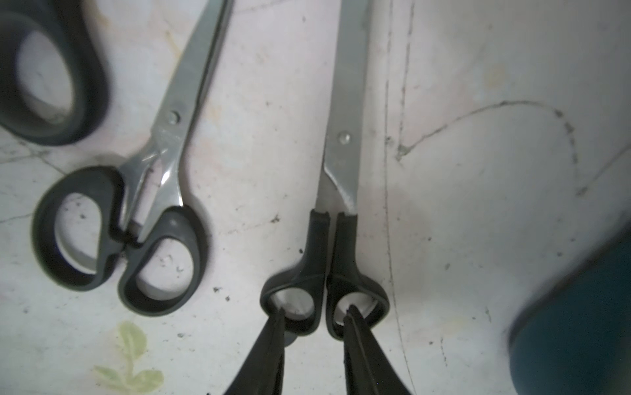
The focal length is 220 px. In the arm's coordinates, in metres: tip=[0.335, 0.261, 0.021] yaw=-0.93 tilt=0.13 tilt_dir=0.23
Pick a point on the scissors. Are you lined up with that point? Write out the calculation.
Scissors: at (110, 185)
Going straight down, the gripper lands at: (313, 315)
Error right in the picture ≈ -0.068 m
Error up in the picture ≈ 0.057 m
Picture right, in the arm's axes = (cos(yaw), sin(yaw)) = (cos(-0.93), sin(-0.93)) = (0.598, -0.802)
Picture up, in the arm's axes = (-sin(yaw), cos(yaw)) = (0.802, 0.598)
Move = error right × picture right + error up × picture up = -0.068 × (0.598, -0.802) + 0.057 × (0.802, 0.598) = (0.005, 0.089) m
Target = tip + move = (0.335, 0.261) + (0.005, 0.089) = (0.340, 0.350) m
Length of the move = √(0.005² + 0.089²) = 0.089 m
Lined up (within 0.02 m)? 0.089 ≥ 0.02, so no
